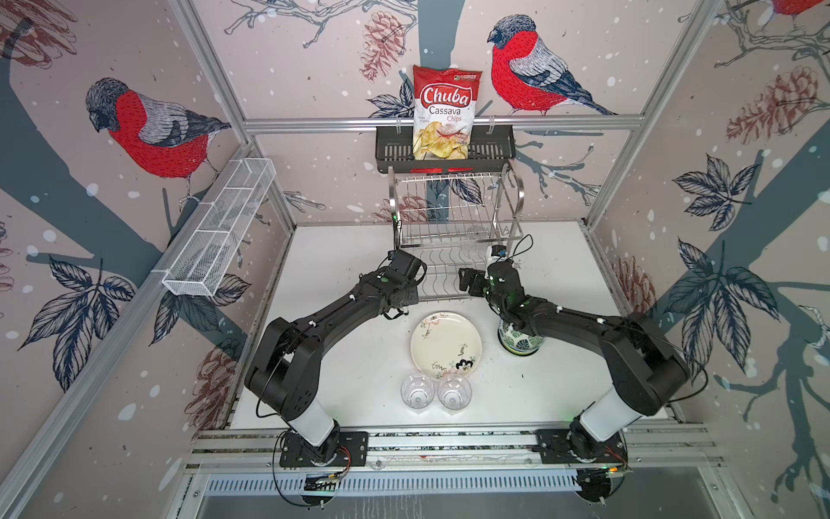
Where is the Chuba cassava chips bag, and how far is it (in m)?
(445, 101), 0.841 m
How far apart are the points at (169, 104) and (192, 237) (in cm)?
30.5
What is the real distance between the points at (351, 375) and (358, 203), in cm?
63.5
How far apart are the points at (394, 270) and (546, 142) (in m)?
0.692
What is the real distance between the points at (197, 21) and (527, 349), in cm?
115.3
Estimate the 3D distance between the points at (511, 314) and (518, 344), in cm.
21.9
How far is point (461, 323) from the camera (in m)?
0.913
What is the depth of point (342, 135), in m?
1.013
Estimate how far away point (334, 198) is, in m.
1.167
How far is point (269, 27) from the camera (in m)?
0.784
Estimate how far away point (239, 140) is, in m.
0.961
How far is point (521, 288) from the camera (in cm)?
71.6
